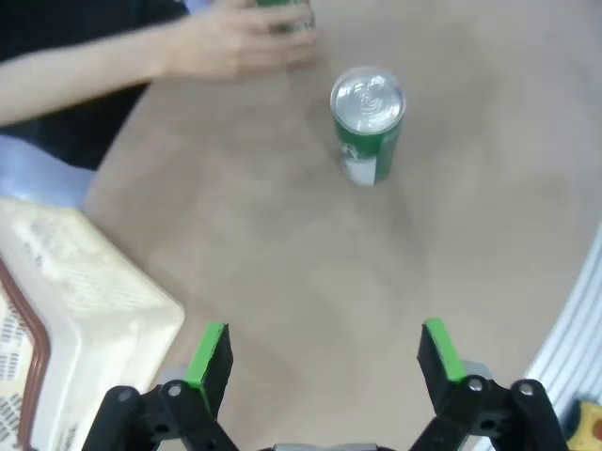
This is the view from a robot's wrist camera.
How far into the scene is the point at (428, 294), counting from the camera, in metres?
roughly 0.322 metres
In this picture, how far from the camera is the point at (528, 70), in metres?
roughly 0.318 metres
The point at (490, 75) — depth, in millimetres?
roughly 328 millimetres
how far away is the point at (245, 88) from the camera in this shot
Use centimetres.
roughly 38.9 centimetres
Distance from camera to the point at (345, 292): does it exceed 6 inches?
yes
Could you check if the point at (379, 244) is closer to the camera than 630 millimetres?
yes
